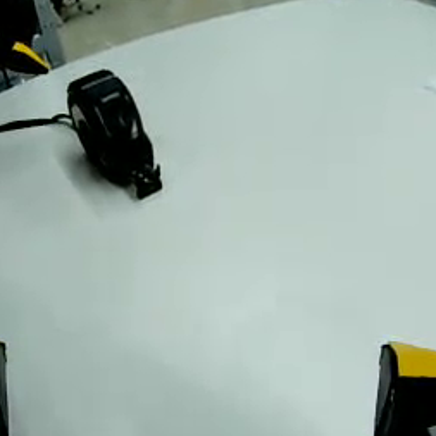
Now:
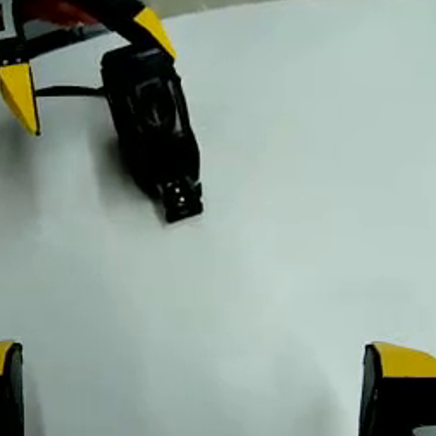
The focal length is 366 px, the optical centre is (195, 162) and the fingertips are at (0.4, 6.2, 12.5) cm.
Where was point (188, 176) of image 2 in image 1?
[146, 164]
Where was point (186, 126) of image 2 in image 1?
[140, 130]
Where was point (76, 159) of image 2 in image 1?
[51, 172]
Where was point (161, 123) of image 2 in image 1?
[125, 125]
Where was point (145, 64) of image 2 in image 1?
[109, 84]
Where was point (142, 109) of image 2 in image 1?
[109, 116]
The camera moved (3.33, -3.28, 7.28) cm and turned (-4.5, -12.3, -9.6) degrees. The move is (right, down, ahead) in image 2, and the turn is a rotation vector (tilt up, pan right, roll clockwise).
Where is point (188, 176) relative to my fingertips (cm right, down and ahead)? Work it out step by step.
In image 1: (146, 164)
Lens distortion: small
Without the rotation = (146, 164) rotated by (4.5, 12.3, 9.6) degrees = (227, 134)
Parallax in y = 134 - 176 = -42 px
Pixels from centre = 134 - 162 = -28 px
Depth = (focal length * move down - pixels from centre * move ahead) / parallax = (366 * (-3.28) - (-28) * 7.28) / (-42) = (-1200.48 - (-203.84)) / (-42) = -996.64 / (-42) = 23.7 cm
Right of the camera = (x - centre x) * depth / focal length = (188 - 195) * 23.7 / 366 = -0.5 cm
Down from the camera = (y - centre y) * depth / focal length = (176 - 162) * 23.7 / 366 = 0.9 cm
Offset = (right, down, depth) - fingertips = (-0.5, 0.9, 23.7) - (0.4, 6.2, 12.5) = (-0.9, -5.3, 11.2) cm
Between the fingers? no
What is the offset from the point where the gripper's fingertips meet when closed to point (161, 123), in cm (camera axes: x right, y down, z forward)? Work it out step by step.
In image 1: (125, 125)
Lens distortion: small
Without the rotation = (125, 125) rotated by (4.5, 12.3, 9.6) degrees = (213, 92)
Parallax in x = 213 - 161 = 52 px
Pixels from centre = 213 - 195 = 18 px
Depth = (focal length * move right - pixels from centre * move ahead) / parallax = (366 * 3.33 - 18 * 7.28) / 52 = (1218.78 - 131.04) / 52 = 1087.74 / 52 = 20.9 cm
Right of the camera = (x - centre x) * depth / focal length = (161 - 195) * 20.9 / 366 = -1.9 cm
Down from the camera = (y - centre y) * depth / focal length = (123 - 162) * 20.9 / 366 = -2.2 cm
Offset = (right, down, depth) - fingertips = (-1.9, -2.2, 20.9) - (0.4, 6.2, 12.5) = (-2.3, -8.4, 8.4) cm
Between the fingers? no
